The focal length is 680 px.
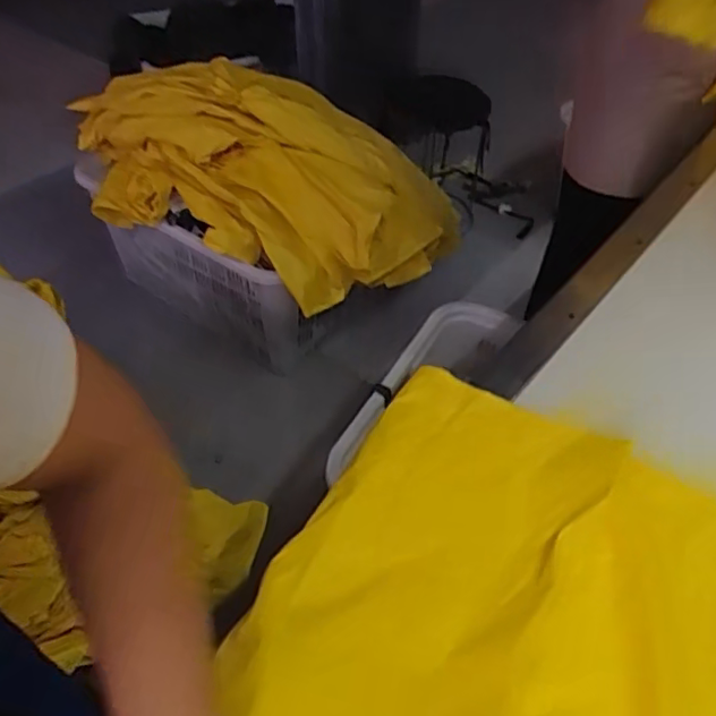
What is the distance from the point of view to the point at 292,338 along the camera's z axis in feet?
5.91

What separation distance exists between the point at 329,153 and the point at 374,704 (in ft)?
4.35

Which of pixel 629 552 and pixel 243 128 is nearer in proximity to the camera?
pixel 629 552

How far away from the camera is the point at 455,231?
180.5 cm

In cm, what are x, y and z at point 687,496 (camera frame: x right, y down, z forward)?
(30.8, 13.0, 63.4)

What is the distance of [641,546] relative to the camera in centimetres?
58.9

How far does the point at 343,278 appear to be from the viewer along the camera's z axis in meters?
1.57

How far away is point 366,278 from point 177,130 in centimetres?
56.9

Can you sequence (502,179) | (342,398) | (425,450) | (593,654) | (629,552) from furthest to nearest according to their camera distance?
(502,179), (342,398), (425,450), (629,552), (593,654)

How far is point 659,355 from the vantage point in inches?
37.90

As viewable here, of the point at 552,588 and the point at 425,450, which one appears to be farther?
the point at 425,450

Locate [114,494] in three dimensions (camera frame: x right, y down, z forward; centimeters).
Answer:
(-13.4, 7.5, 37.4)

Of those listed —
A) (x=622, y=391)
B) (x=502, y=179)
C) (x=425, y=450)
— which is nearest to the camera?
(x=425, y=450)

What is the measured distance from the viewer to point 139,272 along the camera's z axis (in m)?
2.07

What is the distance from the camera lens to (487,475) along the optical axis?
2.134 ft

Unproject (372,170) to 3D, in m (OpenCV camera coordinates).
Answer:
(0.034, -0.449, 1.620)

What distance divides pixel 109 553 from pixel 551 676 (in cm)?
35.0

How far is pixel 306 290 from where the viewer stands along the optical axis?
5.140 ft

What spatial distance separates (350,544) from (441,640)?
0.11 m

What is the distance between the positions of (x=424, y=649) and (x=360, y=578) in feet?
0.24

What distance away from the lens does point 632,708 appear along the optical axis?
0.51m

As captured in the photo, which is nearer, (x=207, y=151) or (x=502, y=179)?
(x=207, y=151)

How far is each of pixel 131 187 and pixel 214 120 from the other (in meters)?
0.26
